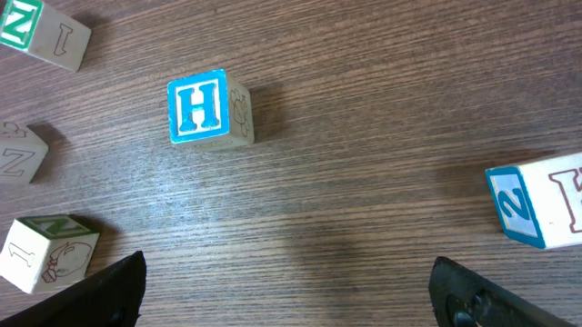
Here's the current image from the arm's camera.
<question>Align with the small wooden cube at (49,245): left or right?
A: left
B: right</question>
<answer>A: left</answer>
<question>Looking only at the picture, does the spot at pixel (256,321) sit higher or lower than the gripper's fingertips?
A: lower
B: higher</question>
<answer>A: lower</answer>
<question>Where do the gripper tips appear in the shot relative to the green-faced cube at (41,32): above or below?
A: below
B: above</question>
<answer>A: below</answer>
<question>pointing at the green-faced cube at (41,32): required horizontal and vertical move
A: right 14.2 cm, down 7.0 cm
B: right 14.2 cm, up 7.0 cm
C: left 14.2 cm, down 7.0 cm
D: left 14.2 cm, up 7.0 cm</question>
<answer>D: left 14.2 cm, up 7.0 cm</answer>
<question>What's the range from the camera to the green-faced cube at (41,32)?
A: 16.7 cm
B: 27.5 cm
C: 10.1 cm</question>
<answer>A: 16.7 cm</answer>
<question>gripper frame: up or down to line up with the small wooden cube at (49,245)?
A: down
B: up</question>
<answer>A: down</answer>
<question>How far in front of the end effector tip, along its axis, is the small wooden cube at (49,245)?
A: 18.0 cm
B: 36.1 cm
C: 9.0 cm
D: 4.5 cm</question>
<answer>D: 4.5 cm</answer>
